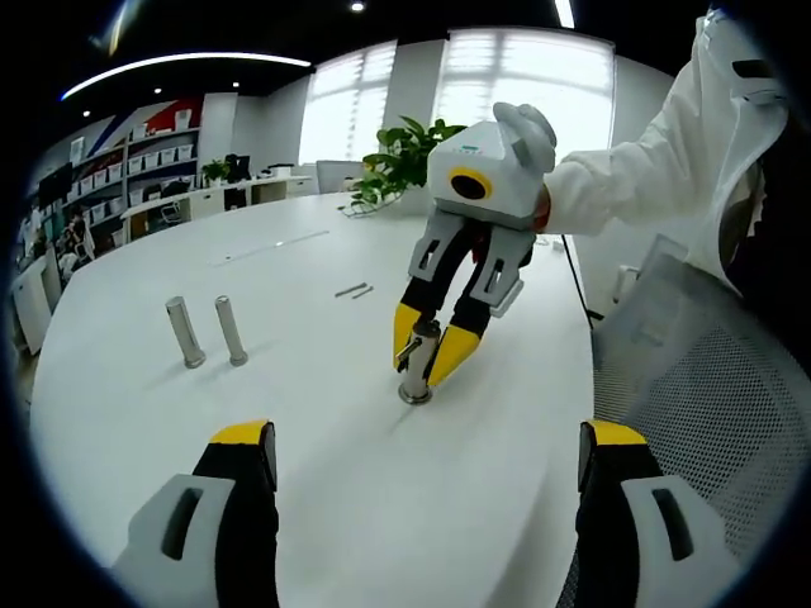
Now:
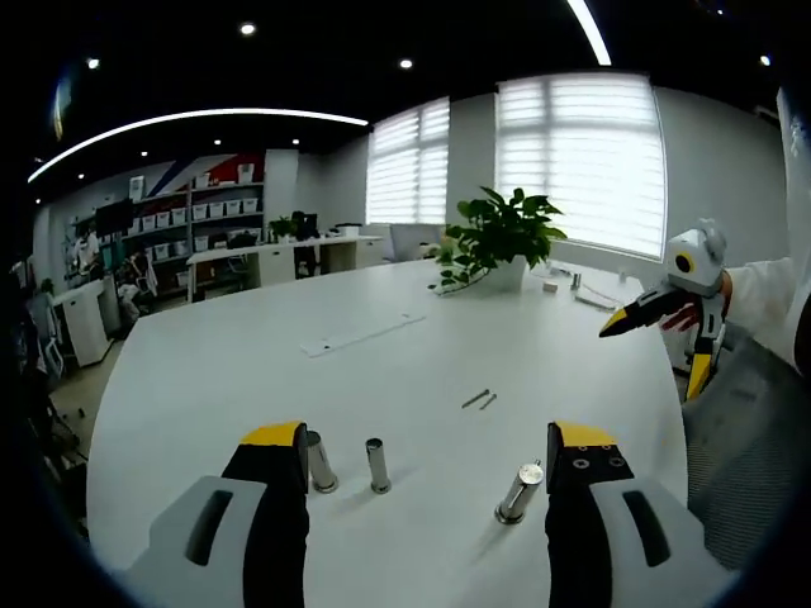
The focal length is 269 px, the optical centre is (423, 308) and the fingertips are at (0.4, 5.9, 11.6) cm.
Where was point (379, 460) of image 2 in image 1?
[230, 325]
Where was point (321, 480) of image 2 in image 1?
[190, 357]
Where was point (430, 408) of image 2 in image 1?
[304, 297]
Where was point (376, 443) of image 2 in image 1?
[225, 299]
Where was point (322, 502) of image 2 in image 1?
[189, 374]
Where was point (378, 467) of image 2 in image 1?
[231, 334]
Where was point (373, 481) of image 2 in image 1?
[230, 354]
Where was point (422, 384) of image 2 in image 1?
[304, 279]
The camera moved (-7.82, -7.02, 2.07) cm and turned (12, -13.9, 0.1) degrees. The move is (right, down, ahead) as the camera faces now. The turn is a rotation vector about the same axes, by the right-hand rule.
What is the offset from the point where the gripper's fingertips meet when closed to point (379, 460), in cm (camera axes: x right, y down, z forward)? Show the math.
Match in image 1: (230, 325)
Lens distortion: too large to triangulate
Depth by eye ≈ 18.6 cm
Right of the camera ≈ -3.4 cm
Down from the camera ≈ 12.0 cm
From the fingertips = (right, down, depth) - fingertips = (-3.4, 12.0, 18.6) - (0.4, 5.9, 11.6) = (-3.8, 6.1, 7.0) cm
Would closing now pinch that exact spot? no
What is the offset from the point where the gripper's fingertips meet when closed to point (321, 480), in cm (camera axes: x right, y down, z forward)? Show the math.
Match in image 1: (190, 357)
Lens distortion: too large to triangulate
Depth by eye ≈ 18.7 cm
Right of the camera ≈ -8.9 cm
Down from the camera ≈ 15.0 cm
From the fingertips = (right, down, depth) - fingertips = (-8.9, 15.0, 18.7) - (0.4, 5.9, 11.6) = (-9.3, 9.1, 7.1) cm
Would closing now pinch that exact spot? no
